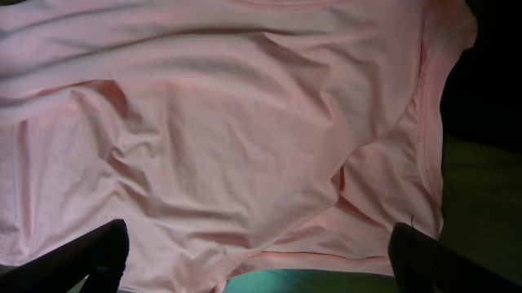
The remaining forward travel before the fingers are even with the pink cloth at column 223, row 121 is 217 mm.
Relative to the end effector, the pink cloth falls on the left.
